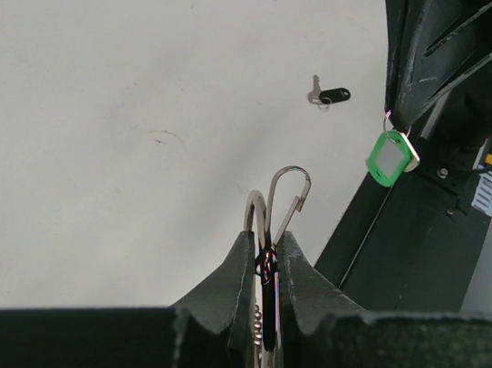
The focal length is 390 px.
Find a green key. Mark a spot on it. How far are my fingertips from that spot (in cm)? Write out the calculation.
Where the fingertips would meet: pixel (270, 240), depth: about 14.9 cm
Green key: pixel (391, 158), depth: about 22.0 cm
Forward = object depth - fingertip depth = 22.0 - 14.9 = 7.1 cm
Right of the fingertips: about 6.7 cm
Down from the fingertips: about -3.7 cm
Total distance = sqrt(forward^2 + right^2 + down^2) = sqrt(7.1^2 + 6.7^2 + (-3.7)^2) = 10.4 cm
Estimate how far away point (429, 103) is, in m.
0.209
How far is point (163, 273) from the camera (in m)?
0.406
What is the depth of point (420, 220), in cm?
48.9
